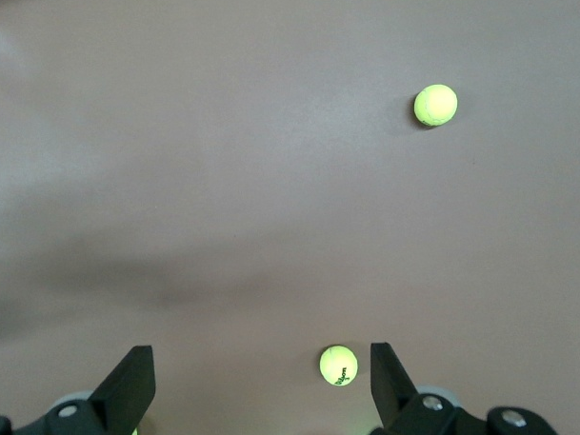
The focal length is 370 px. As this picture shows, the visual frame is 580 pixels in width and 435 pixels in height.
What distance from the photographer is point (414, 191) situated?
65.5 centimetres

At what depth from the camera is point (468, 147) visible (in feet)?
2.108

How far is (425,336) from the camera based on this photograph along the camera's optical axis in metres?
0.693

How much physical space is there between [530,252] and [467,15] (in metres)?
0.429

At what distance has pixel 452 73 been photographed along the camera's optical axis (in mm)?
625

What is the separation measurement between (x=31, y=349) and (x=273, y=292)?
1.598 ft

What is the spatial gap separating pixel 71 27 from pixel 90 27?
1.24 inches

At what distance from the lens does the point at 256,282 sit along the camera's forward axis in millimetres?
683

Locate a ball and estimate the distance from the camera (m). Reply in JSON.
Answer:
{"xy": [337, 365], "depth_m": 0.645}

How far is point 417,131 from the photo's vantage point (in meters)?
0.640

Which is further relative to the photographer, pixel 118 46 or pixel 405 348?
pixel 405 348

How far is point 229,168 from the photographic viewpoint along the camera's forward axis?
65.3 centimetres

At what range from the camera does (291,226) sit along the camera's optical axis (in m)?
0.667

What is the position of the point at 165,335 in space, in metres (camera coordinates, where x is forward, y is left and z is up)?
(0.700, 0.238, -0.225)

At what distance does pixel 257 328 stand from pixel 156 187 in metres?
0.322

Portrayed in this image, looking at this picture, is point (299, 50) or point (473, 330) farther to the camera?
point (473, 330)

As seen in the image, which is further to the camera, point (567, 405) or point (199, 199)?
point (567, 405)

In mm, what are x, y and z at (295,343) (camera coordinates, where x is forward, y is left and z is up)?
(698, -11, -238)
